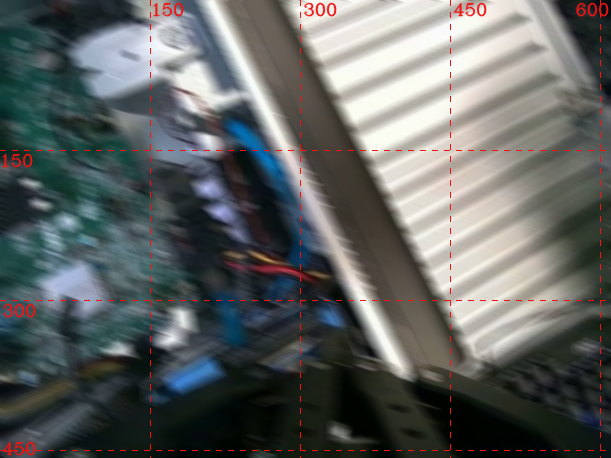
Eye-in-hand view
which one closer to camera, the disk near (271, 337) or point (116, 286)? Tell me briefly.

That would be the disk near (271, 337).

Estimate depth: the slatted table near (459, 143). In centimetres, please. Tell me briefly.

Approximately 41.7 cm.

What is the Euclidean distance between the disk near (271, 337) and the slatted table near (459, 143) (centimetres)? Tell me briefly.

About 32.0 cm.

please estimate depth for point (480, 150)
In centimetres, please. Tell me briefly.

41.8 cm or so.

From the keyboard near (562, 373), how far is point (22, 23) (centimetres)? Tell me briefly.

It's about 61.0 cm.

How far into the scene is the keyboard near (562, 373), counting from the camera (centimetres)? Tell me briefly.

Depth: 36.3 cm.

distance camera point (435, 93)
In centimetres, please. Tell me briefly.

Roughly 41.3 cm.

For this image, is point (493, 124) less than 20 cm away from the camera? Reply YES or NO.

NO

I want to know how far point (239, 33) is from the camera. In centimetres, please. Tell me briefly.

Looks like 21.4 cm.

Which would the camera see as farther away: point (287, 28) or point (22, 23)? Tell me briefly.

Point (22, 23), it's more distant.

